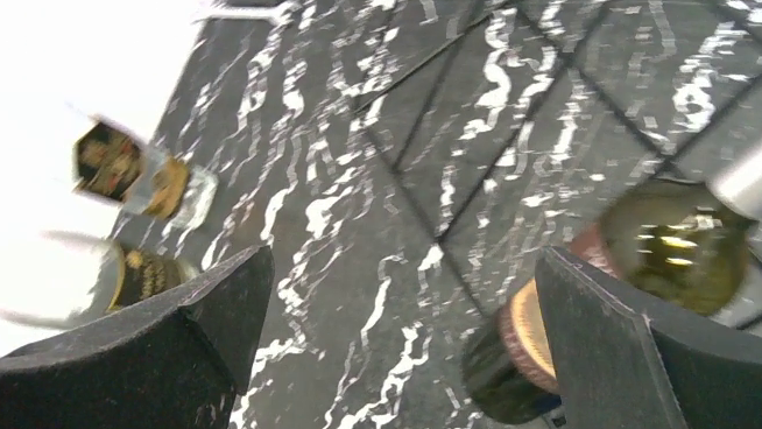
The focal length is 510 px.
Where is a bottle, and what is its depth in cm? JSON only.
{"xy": [664, 240], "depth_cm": 23.6}
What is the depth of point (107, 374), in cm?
6.8
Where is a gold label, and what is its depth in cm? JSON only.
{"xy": [108, 153], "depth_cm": 42.3}
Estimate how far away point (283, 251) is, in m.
0.50
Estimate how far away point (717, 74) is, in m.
0.42
